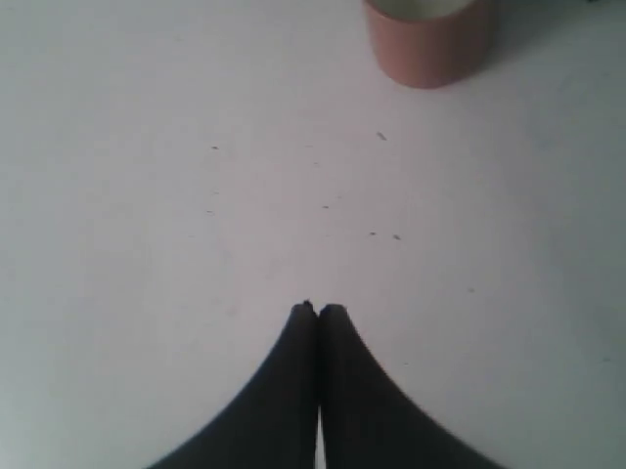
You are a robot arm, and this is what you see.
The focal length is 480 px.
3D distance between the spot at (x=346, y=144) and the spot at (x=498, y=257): 5.3 in
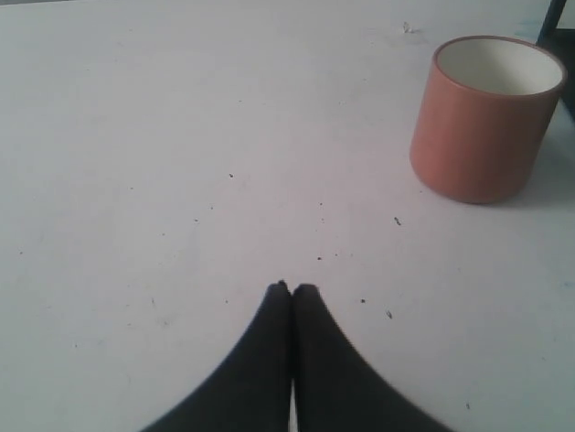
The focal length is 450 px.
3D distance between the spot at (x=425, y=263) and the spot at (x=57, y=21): 22.5 in
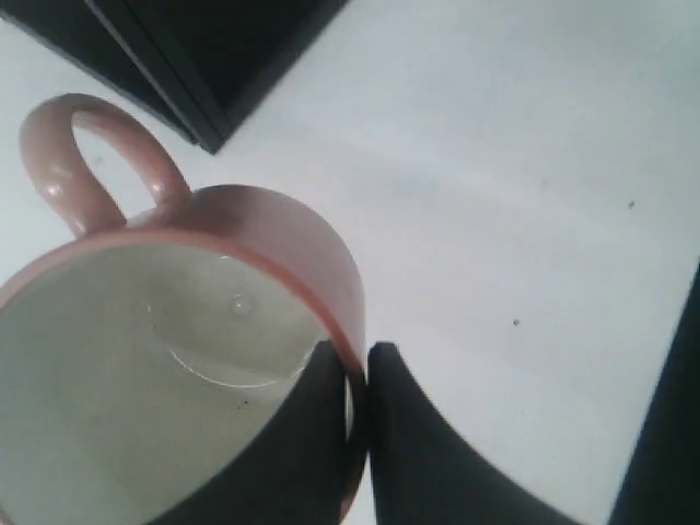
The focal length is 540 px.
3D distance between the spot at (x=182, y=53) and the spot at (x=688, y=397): 11.9 in
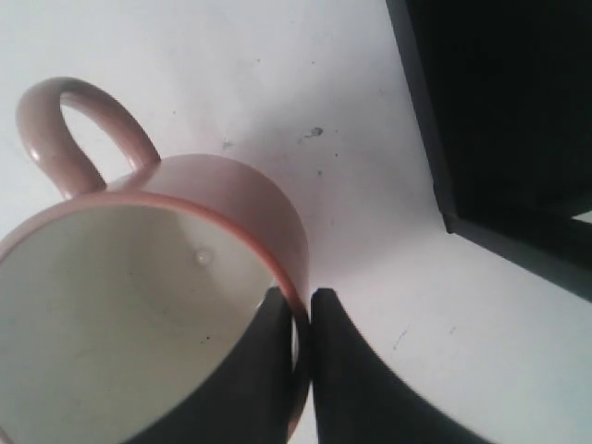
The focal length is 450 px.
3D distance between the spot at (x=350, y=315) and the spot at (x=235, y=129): 4.1 in
